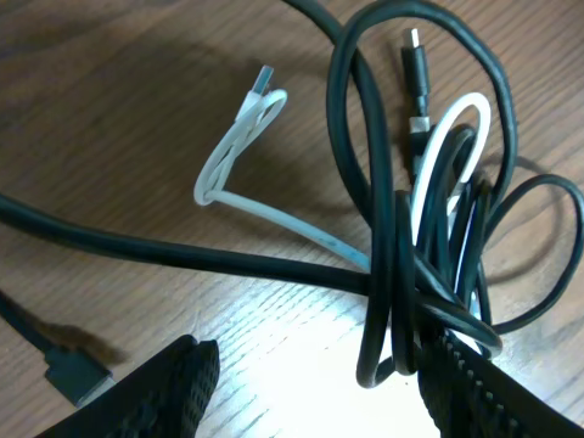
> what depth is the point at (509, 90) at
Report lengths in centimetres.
18.1 cm
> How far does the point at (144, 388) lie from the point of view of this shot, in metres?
0.074 m
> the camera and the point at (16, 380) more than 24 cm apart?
no
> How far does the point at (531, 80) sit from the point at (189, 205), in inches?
6.8 in
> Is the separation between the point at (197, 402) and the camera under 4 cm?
no
